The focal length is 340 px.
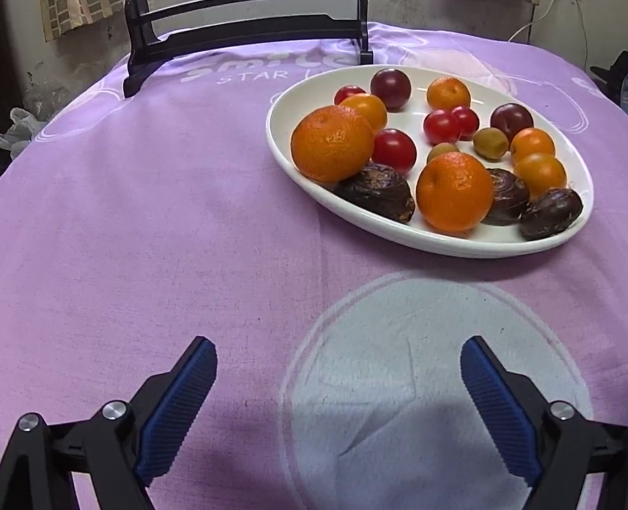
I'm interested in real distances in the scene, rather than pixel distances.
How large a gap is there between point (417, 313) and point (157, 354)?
0.14 metres

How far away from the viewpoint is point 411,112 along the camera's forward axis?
29.0 centimetres

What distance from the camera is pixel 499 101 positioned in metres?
0.28

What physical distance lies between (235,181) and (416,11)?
102.1 cm

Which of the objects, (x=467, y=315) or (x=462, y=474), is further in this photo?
(x=467, y=315)

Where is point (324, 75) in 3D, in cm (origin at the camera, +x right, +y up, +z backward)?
(0.7, 16.8, -28.5)

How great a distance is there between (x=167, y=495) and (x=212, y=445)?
0.112 feet

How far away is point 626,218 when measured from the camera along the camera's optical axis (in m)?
0.20

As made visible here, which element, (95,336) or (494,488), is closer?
(494,488)

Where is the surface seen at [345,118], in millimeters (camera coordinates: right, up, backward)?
(15, 71, -165)

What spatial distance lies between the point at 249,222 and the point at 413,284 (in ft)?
0.35

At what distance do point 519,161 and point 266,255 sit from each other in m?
0.19

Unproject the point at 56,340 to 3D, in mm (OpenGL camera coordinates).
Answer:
(-159, -52, -158)

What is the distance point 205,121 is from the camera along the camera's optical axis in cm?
30.3

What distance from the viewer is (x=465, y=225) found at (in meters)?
0.17

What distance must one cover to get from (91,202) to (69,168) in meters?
0.09

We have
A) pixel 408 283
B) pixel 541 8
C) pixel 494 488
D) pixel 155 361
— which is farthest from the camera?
pixel 541 8

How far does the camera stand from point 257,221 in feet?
0.69

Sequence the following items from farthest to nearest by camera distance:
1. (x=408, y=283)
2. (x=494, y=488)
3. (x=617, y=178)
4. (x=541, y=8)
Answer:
1. (x=541, y=8)
2. (x=617, y=178)
3. (x=408, y=283)
4. (x=494, y=488)

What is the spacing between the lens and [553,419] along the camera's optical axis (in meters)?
0.06

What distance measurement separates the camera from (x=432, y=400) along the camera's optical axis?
0.14 metres

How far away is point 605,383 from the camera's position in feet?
0.40

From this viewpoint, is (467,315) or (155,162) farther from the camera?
(155,162)
